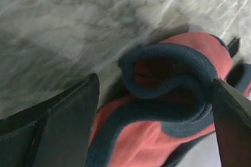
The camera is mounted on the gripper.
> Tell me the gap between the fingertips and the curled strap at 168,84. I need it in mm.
about 11mm
